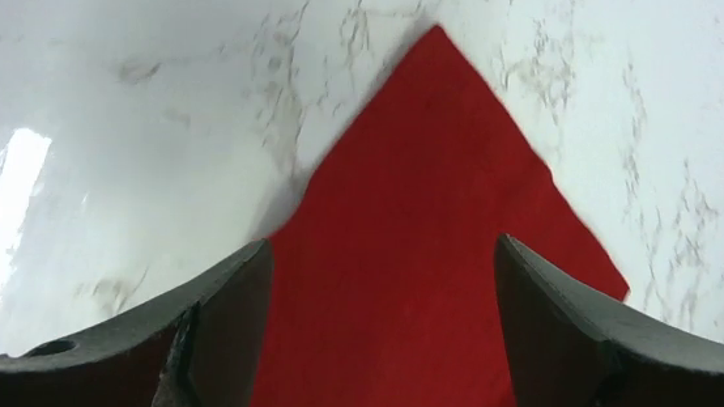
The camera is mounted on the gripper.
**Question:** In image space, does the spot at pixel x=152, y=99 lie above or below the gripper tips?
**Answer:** above

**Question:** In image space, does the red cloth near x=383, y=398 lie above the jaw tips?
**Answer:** no

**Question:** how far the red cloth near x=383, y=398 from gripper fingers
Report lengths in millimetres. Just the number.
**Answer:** 106

